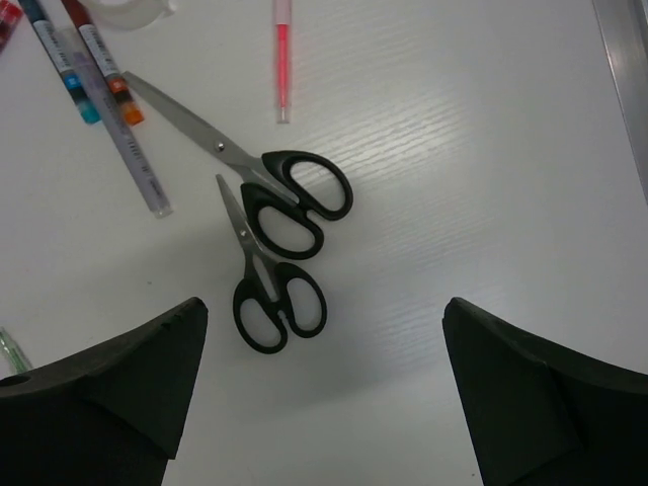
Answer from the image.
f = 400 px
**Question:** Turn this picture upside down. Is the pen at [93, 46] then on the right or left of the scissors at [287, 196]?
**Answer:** Right.

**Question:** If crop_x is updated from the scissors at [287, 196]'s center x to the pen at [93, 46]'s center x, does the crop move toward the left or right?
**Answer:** Left.

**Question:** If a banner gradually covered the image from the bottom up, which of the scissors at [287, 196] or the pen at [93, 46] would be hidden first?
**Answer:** The scissors.

